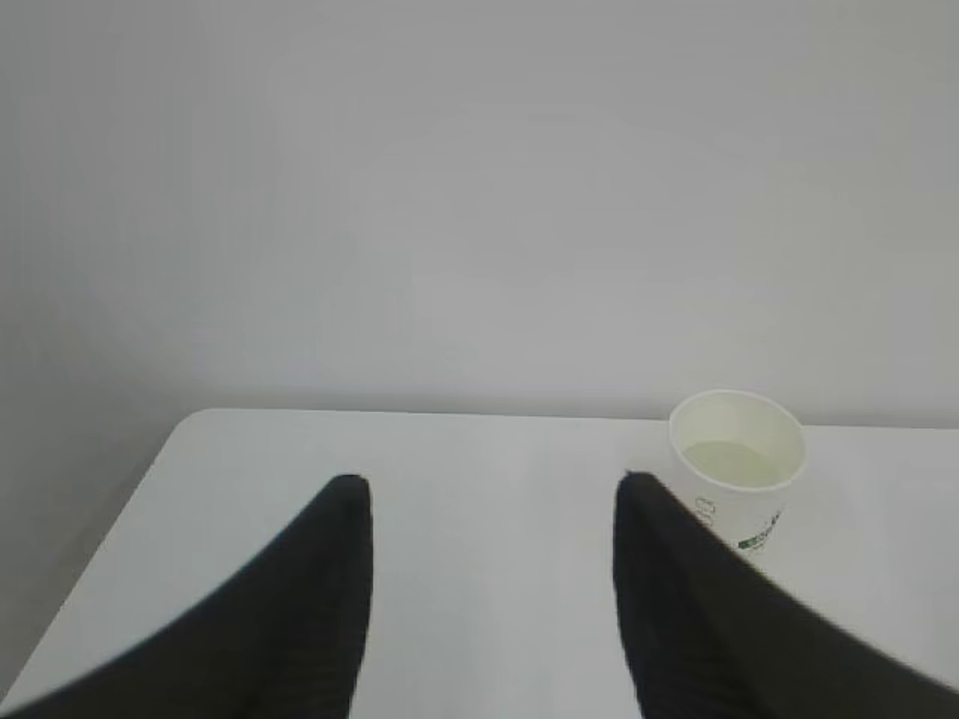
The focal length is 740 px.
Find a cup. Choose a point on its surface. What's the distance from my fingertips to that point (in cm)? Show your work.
Where the fingertips would meet: at (493, 529), depth ≈ 12.0 cm
Cup: at (737, 442), depth ≈ 48.4 cm
Ahead = object depth - fingertip depth = 48.4 - 12.0 = 36.4 cm
Right of the fingertips ≈ 16.7 cm
Down from the fingertips ≈ 3.9 cm
Total distance = √(ahead² + right² + down²) = √(36.4² + 16.7² + 3.9²) = 40.2 cm
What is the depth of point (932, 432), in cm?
61.1
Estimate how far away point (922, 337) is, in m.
0.58
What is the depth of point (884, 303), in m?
0.56
